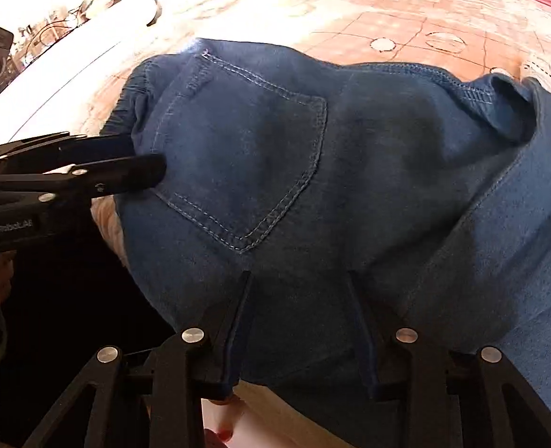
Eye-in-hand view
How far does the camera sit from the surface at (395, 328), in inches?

Approx. 3 in

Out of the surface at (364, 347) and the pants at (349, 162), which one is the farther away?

The pants at (349, 162)

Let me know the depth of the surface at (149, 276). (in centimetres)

Approx. 13 cm

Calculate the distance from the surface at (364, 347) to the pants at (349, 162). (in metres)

Approx. 0.08 m

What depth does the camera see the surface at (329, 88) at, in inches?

Approx. 6 in

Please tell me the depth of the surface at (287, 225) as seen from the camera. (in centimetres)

Approx. 12 cm

